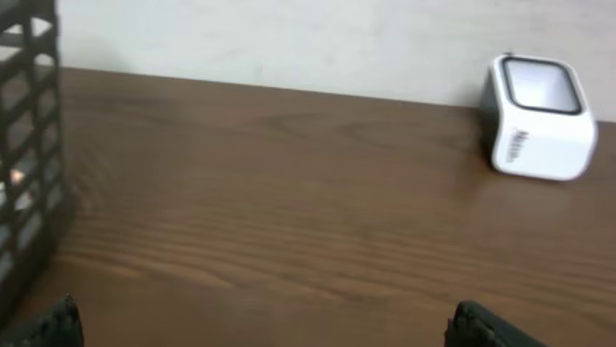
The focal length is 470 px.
Quick one: the surface at x=436, y=301 or the surface at x=345, y=60, which is farther out from the camera? Tell me briefly. -> The surface at x=345, y=60, it's more distant.
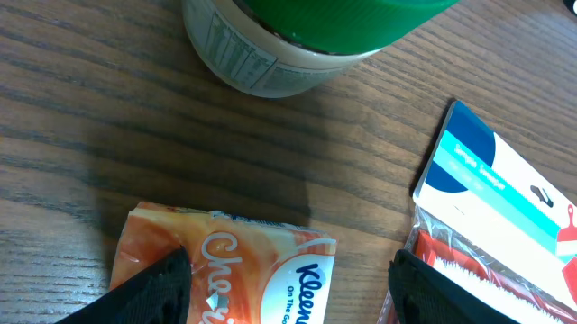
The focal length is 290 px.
Quick one: the orange tissue pack at x=257, y=270 or the green-lidded jar at x=270, y=45, which is farther out from the camera? Tell me briefly. -> The orange tissue pack, it's more distant.
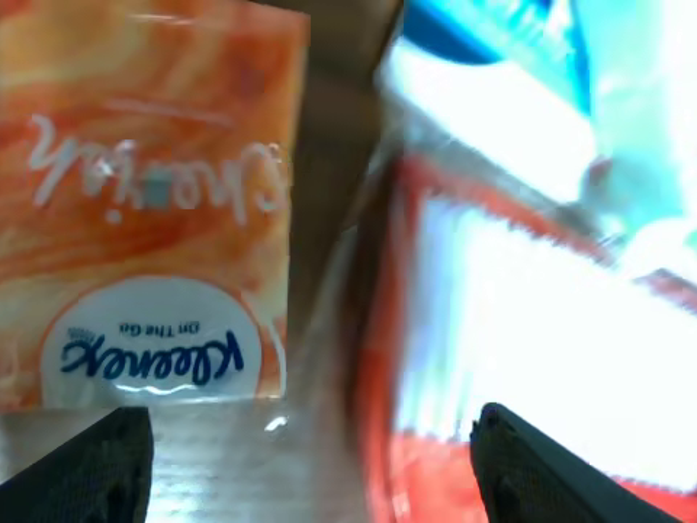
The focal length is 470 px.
Quick one: the surface at x=317, y=352 or the orange tissue pack at x=129, y=218, which is farther out from the camera? Tell me briefly. -> The surface at x=317, y=352, it's more distant.
